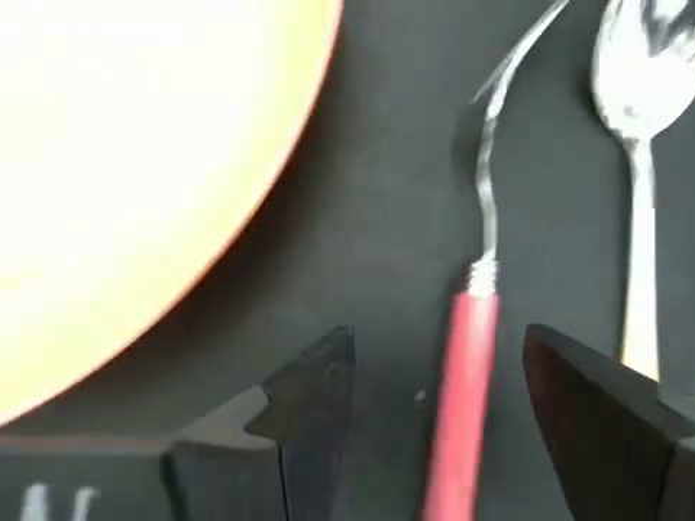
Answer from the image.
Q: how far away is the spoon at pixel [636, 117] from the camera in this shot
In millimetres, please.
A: I'd say 137mm.
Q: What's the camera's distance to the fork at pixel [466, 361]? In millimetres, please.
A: Roughly 127mm.
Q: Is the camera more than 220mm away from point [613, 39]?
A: No.
